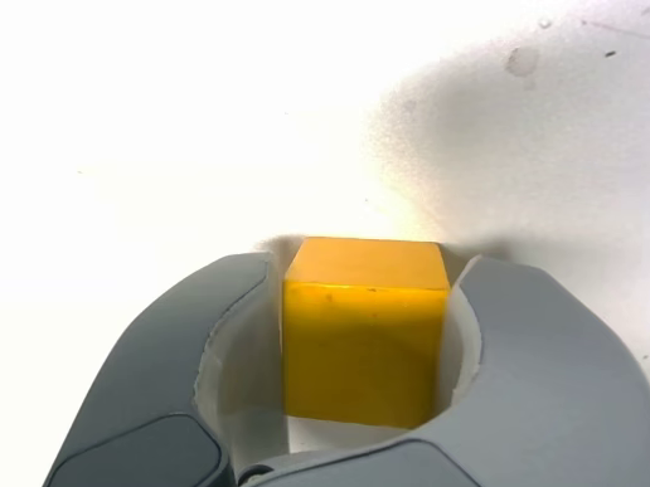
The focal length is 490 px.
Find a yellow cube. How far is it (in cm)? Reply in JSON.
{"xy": [363, 308], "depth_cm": 11.3}
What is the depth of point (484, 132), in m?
0.129
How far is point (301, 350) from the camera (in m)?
0.120
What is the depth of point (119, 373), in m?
0.087
